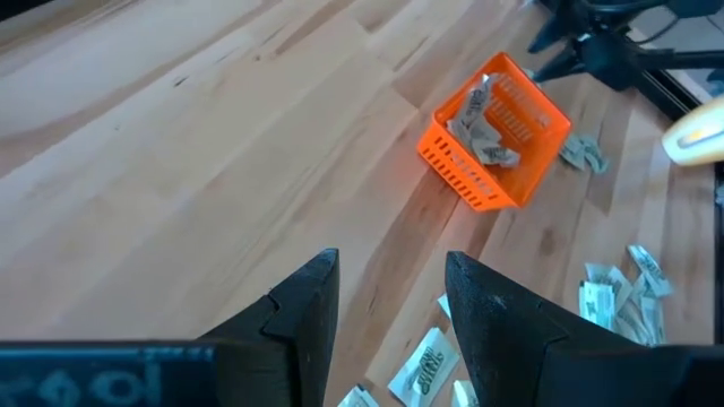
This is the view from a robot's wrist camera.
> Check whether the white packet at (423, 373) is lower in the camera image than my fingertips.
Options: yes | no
yes
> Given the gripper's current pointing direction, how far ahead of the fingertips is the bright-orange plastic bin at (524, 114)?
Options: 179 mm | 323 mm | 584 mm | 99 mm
323 mm
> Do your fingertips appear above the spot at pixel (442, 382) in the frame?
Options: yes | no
yes
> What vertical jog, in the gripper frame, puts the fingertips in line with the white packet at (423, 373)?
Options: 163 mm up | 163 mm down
163 mm down
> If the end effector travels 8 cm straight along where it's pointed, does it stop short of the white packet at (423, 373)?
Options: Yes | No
Yes
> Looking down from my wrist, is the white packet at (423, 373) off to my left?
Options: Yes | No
No
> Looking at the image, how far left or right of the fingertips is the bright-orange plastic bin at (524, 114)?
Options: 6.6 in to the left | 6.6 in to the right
6.6 in to the right
